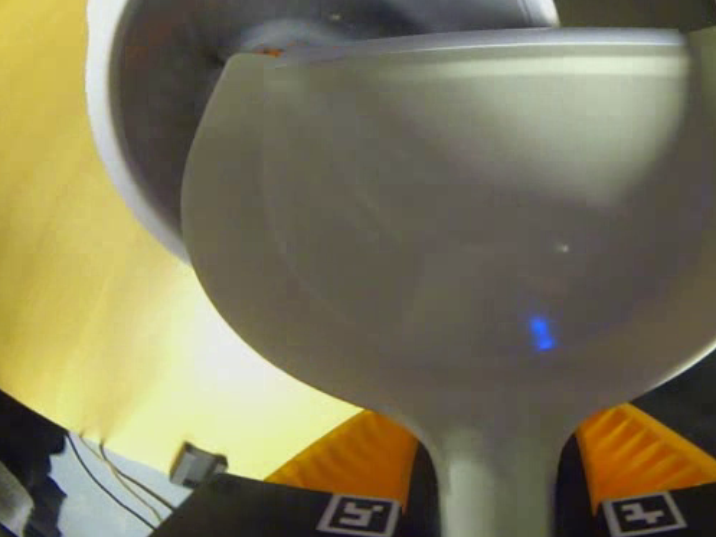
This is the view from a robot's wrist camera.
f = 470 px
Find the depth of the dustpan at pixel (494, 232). 16.5 cm
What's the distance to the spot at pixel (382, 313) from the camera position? 16.7 cm
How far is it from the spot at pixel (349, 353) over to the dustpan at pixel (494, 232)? 7.3 cm
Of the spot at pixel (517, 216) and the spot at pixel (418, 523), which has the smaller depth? the spot at pixel (418, 523)
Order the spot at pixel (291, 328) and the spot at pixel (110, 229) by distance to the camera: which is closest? the spot at pixel (291, 328)
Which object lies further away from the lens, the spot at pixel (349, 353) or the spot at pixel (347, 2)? the spot at pixel (347, 2)
